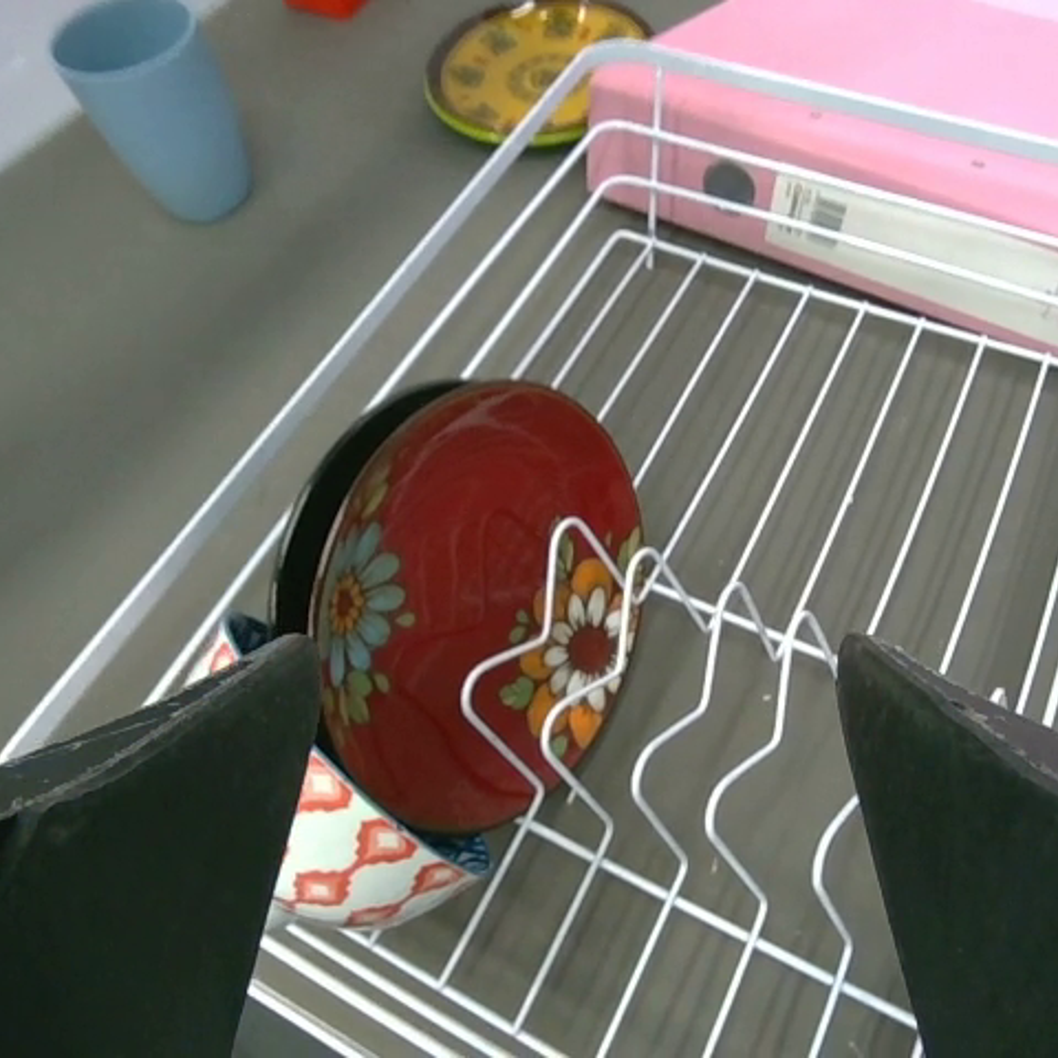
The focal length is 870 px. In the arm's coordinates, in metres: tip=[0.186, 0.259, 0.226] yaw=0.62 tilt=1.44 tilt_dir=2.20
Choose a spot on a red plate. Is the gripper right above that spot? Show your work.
Red plate: at (430, 585)
Going straight down, the gripper lands at: (624, 887)
Error right in the image ≈ -0.060 m
Error up in the image ≈ 0.078 m
Image right, in the arm's axes = (cos(yaw), sin(yaw)) = (cos(0.62), sin(0.62)) = (0.814, 0.581)
Image up, in the arm's axes = (-sin(yaw), cos(yaw)) = (-0.581, 0.814)
Move = error right × image right + error up × image up = -0.060 × (0.814, 0.581) + 0.078 × (-0.581, 0.814) = (-0.094, 0.029) m
Target = tip + move = (0.186, 0.259) + (-0.094, 0.029) = (0.092, 0.288) m
Distance to move = √((-0.094)² + 0.029²) = 0.098 m
Lined up (within 0.02 m)? 0.098 ≥ 0.02, so no
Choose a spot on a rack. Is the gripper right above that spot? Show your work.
Rack: at (979, 501)
Going straight down, the gripper lands at: (624, 887)
Error right in the image ≈ 0.168 m
Error up in the image ≈ 0.164 m
Image right, in the arm's axes = (cos(yaw), sin(yaw)) = (cos(0.62), sin(0.62)) = (0.814, 0.581)
Image up, in the arm's axes = (-sin(yaw), cos(yaw)) = (-0.581, 0.814)
Move = error right × image right + error up × image up = 0.168 × (0.814, 0.581) + 0.164 × (-0.581, 0.814) = (0.041, 0.231) m
Target = tip + move = (0.186, 0.259) + (0.041, 0.231) = (0.227, 0.490) m
Distance to move = √(0.041² + 0.231²) = 0.235 m
Lined up (within 0.02 m)? 0.235 ≥ 0.02, so no
